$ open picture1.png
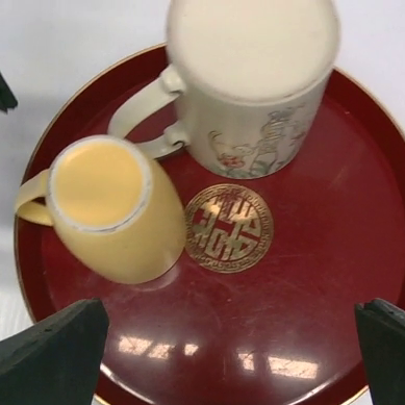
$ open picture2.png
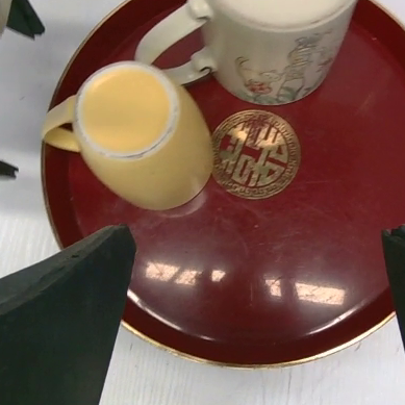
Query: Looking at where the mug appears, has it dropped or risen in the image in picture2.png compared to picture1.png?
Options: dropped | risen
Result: risen
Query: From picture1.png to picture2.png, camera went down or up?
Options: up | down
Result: down
